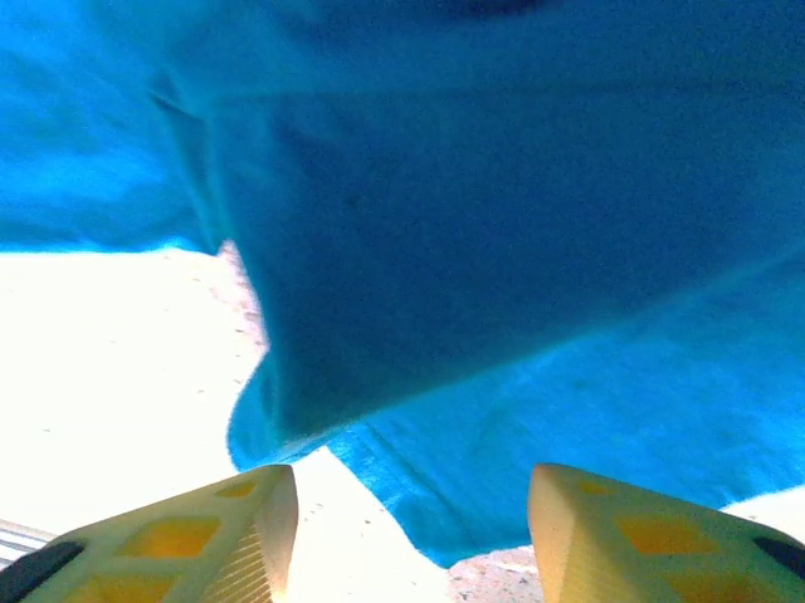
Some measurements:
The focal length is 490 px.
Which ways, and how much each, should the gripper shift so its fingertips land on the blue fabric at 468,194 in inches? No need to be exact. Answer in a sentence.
That's 0 inches right, 2 inches up and 1 inch forward.
